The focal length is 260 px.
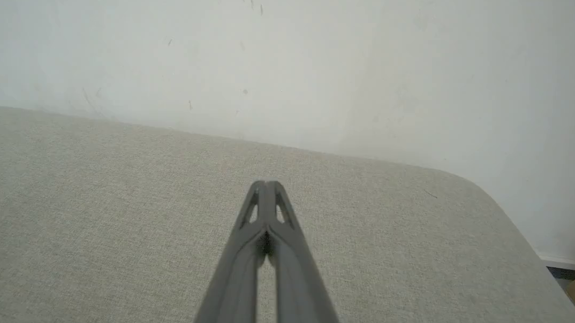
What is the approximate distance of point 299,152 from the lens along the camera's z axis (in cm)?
44.4

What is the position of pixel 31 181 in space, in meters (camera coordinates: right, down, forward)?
(-0.307, 0.024, 0.289)

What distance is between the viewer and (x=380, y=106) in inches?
20.72

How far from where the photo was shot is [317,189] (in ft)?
1.183

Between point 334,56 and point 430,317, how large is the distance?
407 millimetres

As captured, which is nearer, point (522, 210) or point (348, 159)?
point (348, 159)

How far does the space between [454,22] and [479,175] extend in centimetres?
33.2

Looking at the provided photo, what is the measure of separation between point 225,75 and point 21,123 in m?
0.371

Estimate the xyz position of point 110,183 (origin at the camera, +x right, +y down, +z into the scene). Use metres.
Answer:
(-0.215, 0.027, 0.305)

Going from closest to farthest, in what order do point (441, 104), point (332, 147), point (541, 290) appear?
point (541, 290) → point (441, 104) → point (332, 147)

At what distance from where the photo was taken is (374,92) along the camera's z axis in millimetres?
511

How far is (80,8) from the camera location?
469mm

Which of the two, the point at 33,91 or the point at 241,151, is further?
the point at 33,91

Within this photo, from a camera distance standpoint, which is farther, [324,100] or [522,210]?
[522,210]

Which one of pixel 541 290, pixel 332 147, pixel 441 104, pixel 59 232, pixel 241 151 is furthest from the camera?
pixel 332 147

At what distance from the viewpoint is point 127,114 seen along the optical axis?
0.602 metres

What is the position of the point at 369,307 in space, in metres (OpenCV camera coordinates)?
(0.071, 0.126, 0.234)

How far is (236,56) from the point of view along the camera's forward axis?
496 mm

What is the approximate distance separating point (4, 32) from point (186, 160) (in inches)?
23.07

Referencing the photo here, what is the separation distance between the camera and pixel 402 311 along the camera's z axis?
237 millimetres

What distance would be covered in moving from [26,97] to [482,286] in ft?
3.188

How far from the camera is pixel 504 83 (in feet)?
1.569

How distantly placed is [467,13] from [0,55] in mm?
975
